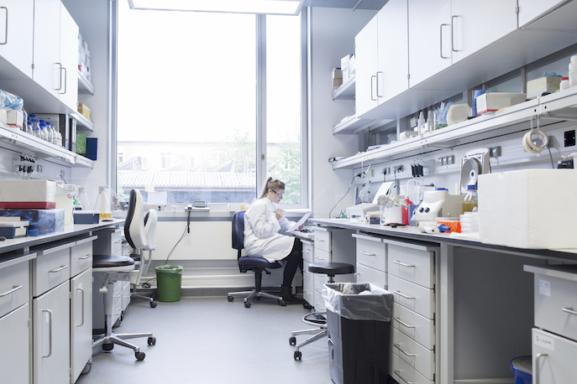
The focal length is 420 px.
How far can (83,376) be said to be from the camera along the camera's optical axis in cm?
220

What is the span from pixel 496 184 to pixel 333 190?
3.44 meters

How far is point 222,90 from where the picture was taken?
476cm

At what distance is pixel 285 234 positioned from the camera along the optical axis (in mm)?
4304

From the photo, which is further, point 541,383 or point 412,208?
point 412,208

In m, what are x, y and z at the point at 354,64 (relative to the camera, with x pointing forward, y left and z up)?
(3.98, -0.61, 1.19)

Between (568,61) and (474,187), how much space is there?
768mm

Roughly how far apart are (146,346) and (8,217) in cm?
144

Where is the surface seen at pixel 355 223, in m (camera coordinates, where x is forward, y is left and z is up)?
(2.77, -0.44, -0.21)

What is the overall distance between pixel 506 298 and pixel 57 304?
1909 mm

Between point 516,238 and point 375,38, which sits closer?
point 516,238

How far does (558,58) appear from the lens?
7.35ft

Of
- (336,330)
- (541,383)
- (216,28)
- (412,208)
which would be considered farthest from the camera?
(216,28)

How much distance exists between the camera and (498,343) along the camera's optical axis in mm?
1790

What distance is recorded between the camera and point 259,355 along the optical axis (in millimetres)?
2594

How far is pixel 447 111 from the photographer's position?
109 inches

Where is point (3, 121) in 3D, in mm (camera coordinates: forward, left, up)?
(2256, 1599, 398)

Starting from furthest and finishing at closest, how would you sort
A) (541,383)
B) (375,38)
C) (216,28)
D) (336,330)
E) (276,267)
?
(216,28) > (276,267) > (375,38) > (336,330) > (541,383)

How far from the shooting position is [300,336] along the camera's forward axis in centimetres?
302

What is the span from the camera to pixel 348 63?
4.20m

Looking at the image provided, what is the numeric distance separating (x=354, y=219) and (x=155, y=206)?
216 cm

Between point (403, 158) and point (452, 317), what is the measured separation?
7.25 feet

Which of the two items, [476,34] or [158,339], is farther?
[158,339]
